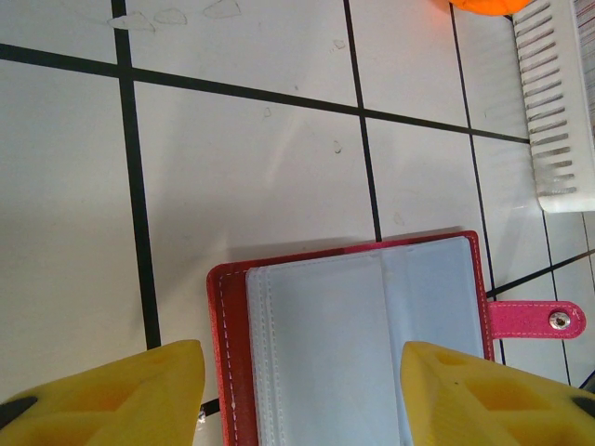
The nearer to the camera, of the surface at (168,92) and the surface at (511,168), is the surface at (168,92).
The surface at (271,197) sits 13.0 cm from the camera.
The actual distance between the surface at (168,92) and the surface at (388,360) is close to 12.4 cm.
Along the camera's viewing axis, the surface at (400,192) is 17.6 cm out.
In camera coordinates, the surface at (388,360) has a depth of 14.3 cm.
The z-distance from the camera to the surface at (113,262) is 9.7 cm.
